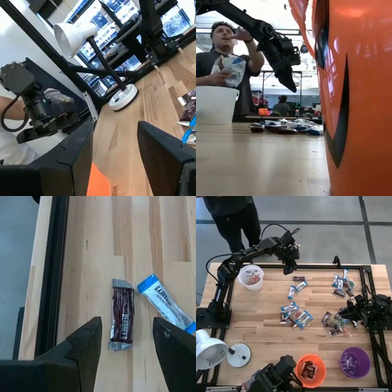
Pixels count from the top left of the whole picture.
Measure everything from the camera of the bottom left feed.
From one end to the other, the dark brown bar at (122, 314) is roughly 89 millimetres.
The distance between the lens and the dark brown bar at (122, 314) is 220 millimetres.
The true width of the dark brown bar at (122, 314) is 26 millimetres.
